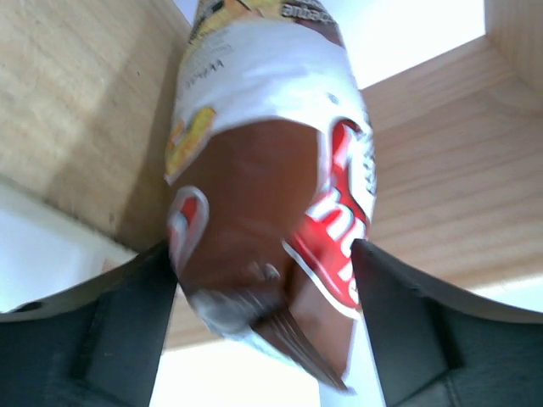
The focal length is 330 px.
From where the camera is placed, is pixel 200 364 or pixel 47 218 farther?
pixel 200 364

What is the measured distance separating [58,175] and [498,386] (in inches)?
5.44

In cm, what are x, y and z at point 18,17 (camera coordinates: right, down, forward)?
(-9.6, -7.1, 12.3)

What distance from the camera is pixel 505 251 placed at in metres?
0.18

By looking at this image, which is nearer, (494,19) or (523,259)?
(523,259)

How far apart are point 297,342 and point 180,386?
326 millimetres

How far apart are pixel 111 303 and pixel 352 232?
0.11 metres

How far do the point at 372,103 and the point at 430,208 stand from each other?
122 millimetres

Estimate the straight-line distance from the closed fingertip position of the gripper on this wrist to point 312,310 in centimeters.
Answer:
3.5

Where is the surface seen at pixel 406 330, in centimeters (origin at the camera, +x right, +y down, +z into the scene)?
(3.9, 3.6, 9.5)

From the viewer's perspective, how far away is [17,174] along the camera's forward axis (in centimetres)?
10.4

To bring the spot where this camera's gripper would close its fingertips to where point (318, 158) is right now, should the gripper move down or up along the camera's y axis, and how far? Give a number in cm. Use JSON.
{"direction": "up", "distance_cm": 3.6}

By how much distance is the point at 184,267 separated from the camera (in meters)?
0.11

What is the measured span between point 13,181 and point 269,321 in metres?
0.10

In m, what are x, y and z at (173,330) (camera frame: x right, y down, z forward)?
(-0.081, 0.101, 0.267)

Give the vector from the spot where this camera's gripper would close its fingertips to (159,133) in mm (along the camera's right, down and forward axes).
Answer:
(-59, -58, 27)

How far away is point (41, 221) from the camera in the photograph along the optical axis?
114mm

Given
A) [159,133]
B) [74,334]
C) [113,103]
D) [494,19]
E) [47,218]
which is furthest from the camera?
[494,19]

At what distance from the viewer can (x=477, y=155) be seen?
215mm

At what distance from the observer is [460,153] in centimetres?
22.1

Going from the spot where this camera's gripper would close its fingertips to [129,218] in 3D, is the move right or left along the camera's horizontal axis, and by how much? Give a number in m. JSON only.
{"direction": "left", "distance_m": 0.059}

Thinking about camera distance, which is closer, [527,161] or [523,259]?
[523,259]

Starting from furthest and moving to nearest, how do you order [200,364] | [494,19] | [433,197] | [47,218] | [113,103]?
[200,364]
[494,19]
[433,197]
[113,103]
[47,218]

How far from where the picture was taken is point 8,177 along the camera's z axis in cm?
10.2

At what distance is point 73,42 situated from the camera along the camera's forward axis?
0.14 meters

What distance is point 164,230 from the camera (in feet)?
0.51
